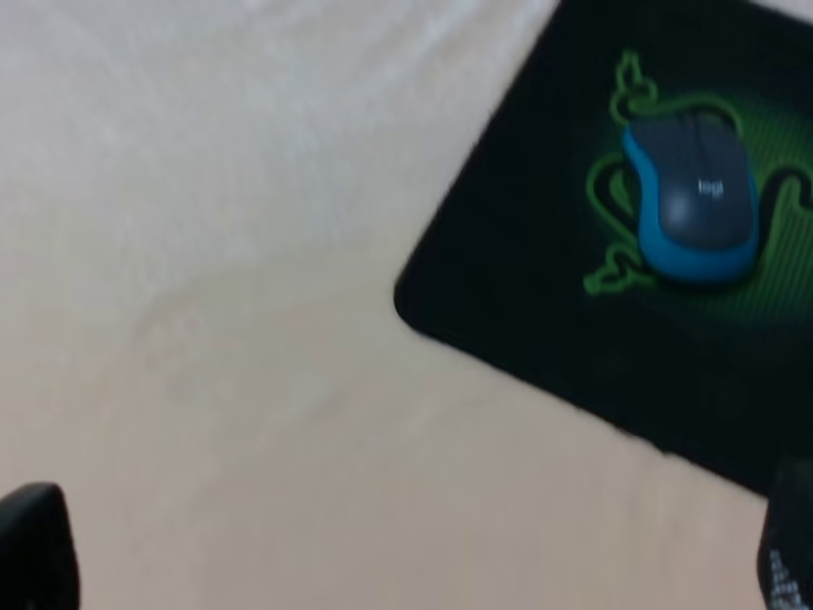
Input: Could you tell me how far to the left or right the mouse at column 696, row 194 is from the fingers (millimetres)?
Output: right by 136 millimetres
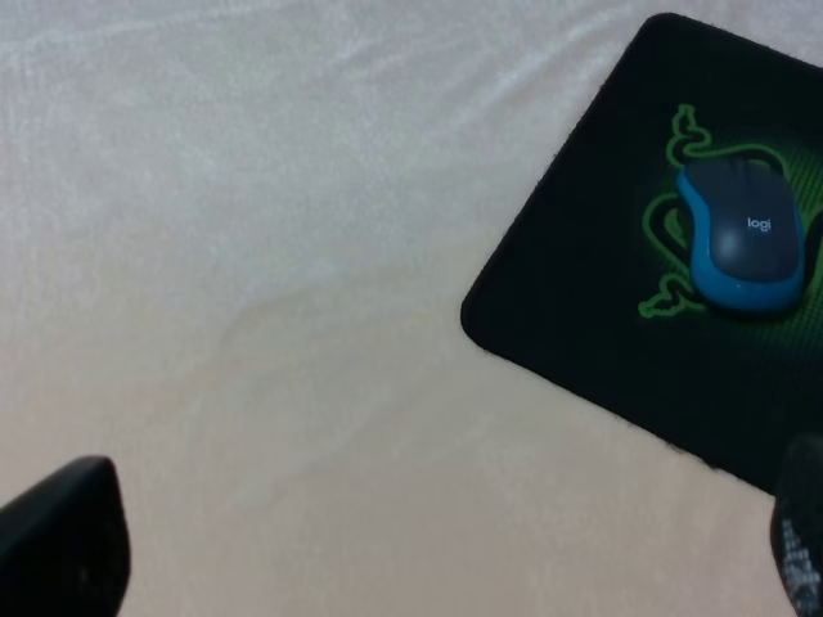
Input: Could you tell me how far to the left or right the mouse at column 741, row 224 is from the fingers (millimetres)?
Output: right by 152 millimetres
